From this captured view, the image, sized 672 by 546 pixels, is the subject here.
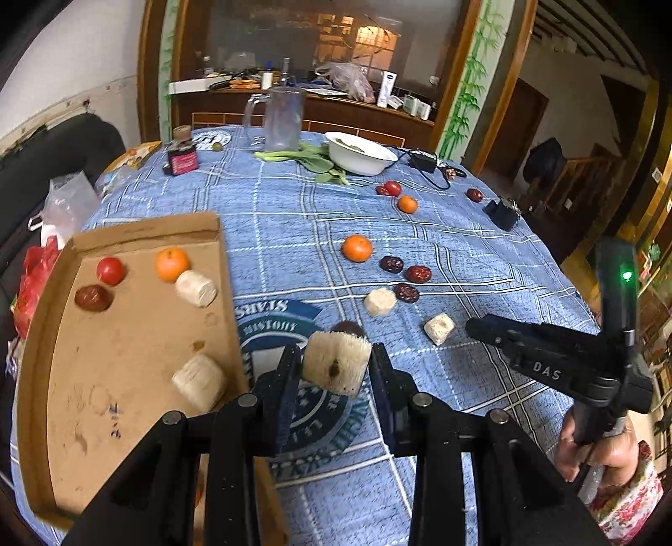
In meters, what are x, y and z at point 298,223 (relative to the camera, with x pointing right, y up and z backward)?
(-0.047, 0.077, -0.326)

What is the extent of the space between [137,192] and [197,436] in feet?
1.349

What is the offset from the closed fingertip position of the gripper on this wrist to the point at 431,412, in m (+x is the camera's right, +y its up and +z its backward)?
(0.031, -0.006, 0.060)

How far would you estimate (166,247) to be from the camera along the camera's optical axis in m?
0.252

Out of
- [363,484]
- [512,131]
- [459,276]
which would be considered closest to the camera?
[363,484]

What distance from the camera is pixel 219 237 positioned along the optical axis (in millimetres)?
277

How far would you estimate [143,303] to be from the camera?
0.198 metres

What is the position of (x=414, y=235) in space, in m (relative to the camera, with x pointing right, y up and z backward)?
(0.118, 0.070, -0.366)

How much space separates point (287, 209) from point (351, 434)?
0.950ft

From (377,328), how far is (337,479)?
14.3 centimetres

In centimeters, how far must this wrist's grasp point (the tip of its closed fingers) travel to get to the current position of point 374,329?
12.0

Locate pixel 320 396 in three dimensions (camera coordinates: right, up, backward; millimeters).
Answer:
(-11, -89, -188)

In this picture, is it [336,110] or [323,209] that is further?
[336,110]

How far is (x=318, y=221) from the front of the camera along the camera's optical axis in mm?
339

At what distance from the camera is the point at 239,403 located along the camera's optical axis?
0.075m

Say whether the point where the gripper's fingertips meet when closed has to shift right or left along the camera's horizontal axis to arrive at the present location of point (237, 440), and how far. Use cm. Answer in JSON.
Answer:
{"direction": "left", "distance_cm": 2.6}

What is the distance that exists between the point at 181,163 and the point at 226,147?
0.529ft

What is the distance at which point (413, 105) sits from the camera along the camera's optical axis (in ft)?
2.730

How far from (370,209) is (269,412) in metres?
0.370

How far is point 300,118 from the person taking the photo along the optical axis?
1.441 ft

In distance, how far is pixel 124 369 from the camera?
0.150 metres

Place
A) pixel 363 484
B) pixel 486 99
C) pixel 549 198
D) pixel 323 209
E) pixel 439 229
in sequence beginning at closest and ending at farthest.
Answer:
pixel 363 484 < pixel 323 209 < pixel 439 229 < pixel 486 99 < pixel 549 198

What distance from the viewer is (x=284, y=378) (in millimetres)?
92

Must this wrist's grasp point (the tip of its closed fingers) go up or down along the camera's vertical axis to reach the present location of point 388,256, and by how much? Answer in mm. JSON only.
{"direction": "up", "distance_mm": 66}

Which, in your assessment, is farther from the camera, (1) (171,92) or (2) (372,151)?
(1) (171,92)

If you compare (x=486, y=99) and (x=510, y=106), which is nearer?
(x=486, y=99)
